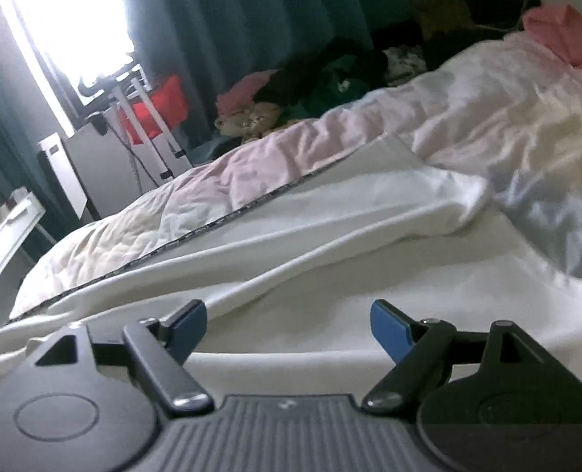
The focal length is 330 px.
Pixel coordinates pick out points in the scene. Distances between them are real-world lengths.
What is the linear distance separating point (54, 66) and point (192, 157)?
1174 millimetres

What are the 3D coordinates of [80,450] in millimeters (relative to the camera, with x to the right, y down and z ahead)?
(-35, 36, 38)

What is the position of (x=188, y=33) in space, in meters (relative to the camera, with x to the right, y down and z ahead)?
(-0.517, -1.020, 1.383)

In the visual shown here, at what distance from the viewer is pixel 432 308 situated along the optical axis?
0.841 ft

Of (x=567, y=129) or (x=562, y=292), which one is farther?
(x=567, y=129)

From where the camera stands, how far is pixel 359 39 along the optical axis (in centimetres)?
145.7

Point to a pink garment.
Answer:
[572, 48]

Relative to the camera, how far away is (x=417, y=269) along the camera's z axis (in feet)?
0.97

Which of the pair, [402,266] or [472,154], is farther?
[472,154]

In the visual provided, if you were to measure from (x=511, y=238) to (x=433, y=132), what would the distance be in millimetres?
255

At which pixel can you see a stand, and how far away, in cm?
(150, 107), 117.0 cm

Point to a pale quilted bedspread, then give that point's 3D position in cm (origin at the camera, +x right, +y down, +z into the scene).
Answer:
[506,128], at (33.6, -16.7, 41.8)

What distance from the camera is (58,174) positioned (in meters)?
1.03

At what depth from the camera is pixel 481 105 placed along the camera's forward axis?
1.544 ft

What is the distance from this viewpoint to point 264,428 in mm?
50

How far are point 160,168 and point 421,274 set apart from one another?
1130 mm

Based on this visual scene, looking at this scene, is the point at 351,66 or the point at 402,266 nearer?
the point at 402,266

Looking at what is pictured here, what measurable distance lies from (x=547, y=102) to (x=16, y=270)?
2585mm

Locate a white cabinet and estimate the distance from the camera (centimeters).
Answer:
[66, 173], 112.7 centimeters

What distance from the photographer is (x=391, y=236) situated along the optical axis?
32.1 centimetres

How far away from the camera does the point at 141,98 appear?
3.836 feet

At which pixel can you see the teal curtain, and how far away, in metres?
(238, 4), 1.331 metres
